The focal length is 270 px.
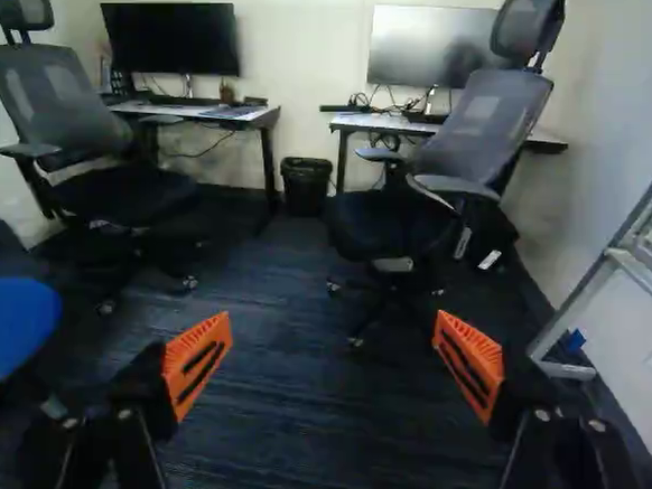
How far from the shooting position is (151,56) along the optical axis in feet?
5.651

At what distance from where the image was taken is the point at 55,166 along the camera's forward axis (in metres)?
1.120

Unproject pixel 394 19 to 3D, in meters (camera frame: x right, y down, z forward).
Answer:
(0.378, -1.236, 1.514)

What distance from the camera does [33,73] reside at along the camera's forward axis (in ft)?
3.436

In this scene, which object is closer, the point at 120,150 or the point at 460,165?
the point at 460,165

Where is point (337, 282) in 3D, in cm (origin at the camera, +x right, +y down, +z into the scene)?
(6.5, 21.7, 149.9)

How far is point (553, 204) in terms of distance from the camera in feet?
4.614

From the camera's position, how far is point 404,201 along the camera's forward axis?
45.46 inches

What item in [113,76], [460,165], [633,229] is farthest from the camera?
[113,76]

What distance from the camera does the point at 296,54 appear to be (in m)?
1.776

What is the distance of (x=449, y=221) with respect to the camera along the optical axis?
1.029 m

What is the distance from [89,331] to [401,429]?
136.8cm

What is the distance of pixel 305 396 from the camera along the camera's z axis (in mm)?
979

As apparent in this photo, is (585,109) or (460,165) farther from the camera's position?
(585,109)

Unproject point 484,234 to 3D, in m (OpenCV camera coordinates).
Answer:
(1.020, -0.063, 1.714)

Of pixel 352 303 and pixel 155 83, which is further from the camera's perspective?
pixel 155 83

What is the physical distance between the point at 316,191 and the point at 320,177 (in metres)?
0.113

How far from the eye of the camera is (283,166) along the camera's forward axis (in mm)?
2014

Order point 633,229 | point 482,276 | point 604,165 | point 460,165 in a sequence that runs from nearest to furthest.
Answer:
point 633,229 < point 460,165 < point 604,165 < point 482,276

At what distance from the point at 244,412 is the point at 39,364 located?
86.3cm

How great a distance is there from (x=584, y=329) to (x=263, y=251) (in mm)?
1682

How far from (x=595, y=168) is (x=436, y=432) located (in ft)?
4.339

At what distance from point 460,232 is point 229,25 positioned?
5.653 ft
